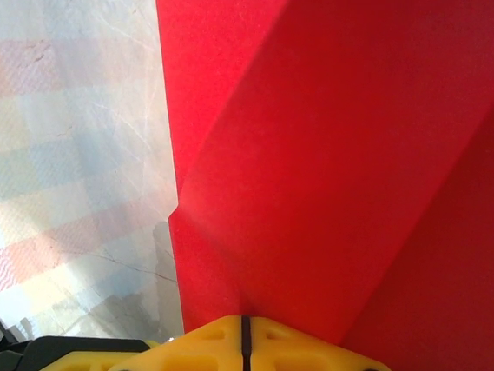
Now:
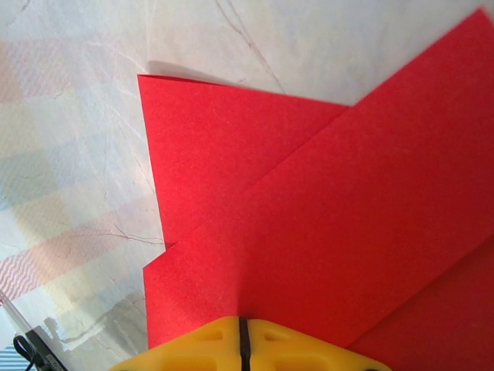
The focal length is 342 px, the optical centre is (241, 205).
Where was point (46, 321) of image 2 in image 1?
[23, 322]
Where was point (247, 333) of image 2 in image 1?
on the gripper
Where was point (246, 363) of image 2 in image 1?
on the gripper
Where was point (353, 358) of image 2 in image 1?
on the gripper
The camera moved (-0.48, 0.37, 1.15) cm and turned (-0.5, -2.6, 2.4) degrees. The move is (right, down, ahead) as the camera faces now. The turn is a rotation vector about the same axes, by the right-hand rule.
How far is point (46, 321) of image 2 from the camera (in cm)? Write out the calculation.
In image 1: (23, 322)
Lens distortion: small
Corrected for the turn = (23, 322) rotated by (0.5, 2.6, -2.4) degrees = (50, 324)
Shift in x = 50 - 46 = 4 px, too small to triangulate
Depth: about 34.9 cm
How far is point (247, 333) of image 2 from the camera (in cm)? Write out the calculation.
In image 1: it moves with the camera, so can't triangulate
Depth: about 7.8 cm
